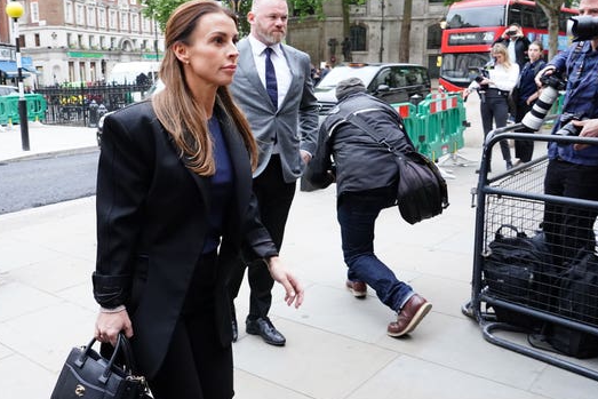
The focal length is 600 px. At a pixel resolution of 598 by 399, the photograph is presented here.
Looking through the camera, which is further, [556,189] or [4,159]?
[4,159]

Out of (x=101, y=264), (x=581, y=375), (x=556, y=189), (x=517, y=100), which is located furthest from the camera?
(x=517, y=100)

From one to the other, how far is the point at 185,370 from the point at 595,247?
9.76ft

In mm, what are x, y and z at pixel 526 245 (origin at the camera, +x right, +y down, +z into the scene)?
(1485, 298, 3995)

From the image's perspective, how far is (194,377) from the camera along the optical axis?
79.3 inches

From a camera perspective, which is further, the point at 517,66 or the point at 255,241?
the point at 517,66

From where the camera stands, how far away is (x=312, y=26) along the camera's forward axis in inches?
2039

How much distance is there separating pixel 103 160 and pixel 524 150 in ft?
27.7

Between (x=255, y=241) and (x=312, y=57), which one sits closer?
(x=255, y=241)

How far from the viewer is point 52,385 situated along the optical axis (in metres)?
3.34

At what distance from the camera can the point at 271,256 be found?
2230 millimetres

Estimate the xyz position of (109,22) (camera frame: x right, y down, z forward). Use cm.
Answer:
(-2316, -2162, 7242)

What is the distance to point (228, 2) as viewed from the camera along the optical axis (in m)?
19.4

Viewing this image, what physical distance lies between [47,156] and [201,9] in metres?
13.8

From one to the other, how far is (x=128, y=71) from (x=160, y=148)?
40.4m

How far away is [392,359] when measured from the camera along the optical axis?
3.67 meters

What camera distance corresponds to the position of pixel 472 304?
4156 millimetres

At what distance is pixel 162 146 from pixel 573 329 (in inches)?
113

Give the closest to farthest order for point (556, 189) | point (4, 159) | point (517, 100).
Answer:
point (556, 189)
point (517, 100)
point (4, 159)

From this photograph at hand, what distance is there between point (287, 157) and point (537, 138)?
1.49m

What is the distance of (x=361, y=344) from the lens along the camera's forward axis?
388 cm

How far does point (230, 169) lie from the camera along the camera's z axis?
2.08m

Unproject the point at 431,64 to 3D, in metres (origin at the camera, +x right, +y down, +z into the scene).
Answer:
(11.05, -11.27, 50.59)
